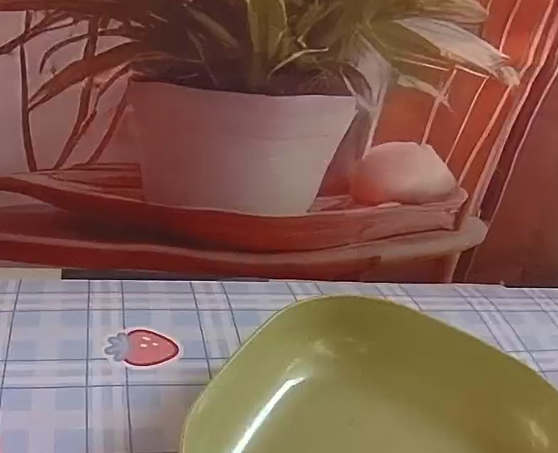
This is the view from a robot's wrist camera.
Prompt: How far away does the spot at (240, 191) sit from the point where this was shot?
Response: ~37 centimeters

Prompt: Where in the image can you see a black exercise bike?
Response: This image doesn't seem to have a black exercise bike in it.

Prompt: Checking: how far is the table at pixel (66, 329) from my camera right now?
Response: ~25 centimeters

